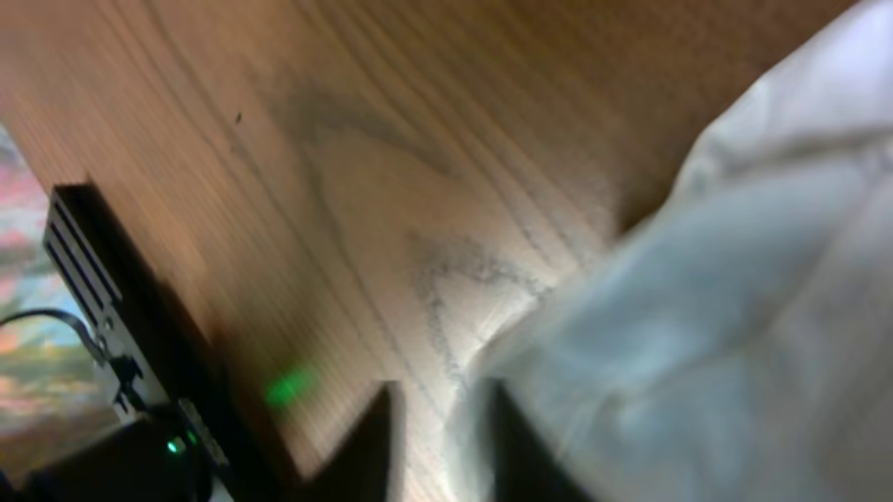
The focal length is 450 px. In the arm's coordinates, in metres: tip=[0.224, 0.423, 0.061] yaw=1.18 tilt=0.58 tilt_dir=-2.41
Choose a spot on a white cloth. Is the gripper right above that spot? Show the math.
White cloth: pixel (738, 307)
Where the gripper would land: (549, 318)
Gap right in the image ≈ 0.054 m
Gap up in the image ≈ 0.014 m
Image right, in the arm's axes = (cos(yaw), sin(yaw)) = (cos(1.18), sin(1.18)) = (0.381, 0.925)
Image up, in the arm's axes = (-sin(yaw), cos(yaw)) = (-0.925, 0.381)
Move = gap right × image right + gap up × image up = 0.054 × (0.381, 0.925) + 0.014 × (-0.925, 0.381) = (0.008, 0.055) m
Target = tip + move = (0.224, 0.423) + (0.008, 0.055) = (0.232, 0.478) m
Length of the move = √(0.008² + 0.055²) = 0.056 m
Lined up (within 0.02 m)? 0.056 ≥ 0.02, so no
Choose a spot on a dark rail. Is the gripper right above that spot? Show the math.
Dark rail: pixel (103, 301)
Where the gripper would land: (549, 318)
Gap right in the image ≈ -0.288 m
Gap up in the image ≈ -0.038 m (as if seen from straight overhead; perspective puts the point's pixel above the landing spot)
Image right, in the arm's axes = (cos(yaw), sin(yaw)) = (cos(1.18), sin(1.18)) = (0.381, 0.925)
Image up, in the arm's axes = (-sin(yaw), cos(yaw)) = (-0.925, 0.381)
Move = gap right × image right + gap up × image up = -0.288 × (0.381, 0.925) + (-0.038) × (-0.925, 0.381) = (-0.075, -0.281) m
Target = tip + move = (0.224, 0.423) + (-0.075, -0.281) = (0.149, 0.142) m
Length of the move = √((-0.075)² + (-0.281)²) = 0.291 m
Lined up (within 0.02 m)? 0.291 ≥ 0.02, so no
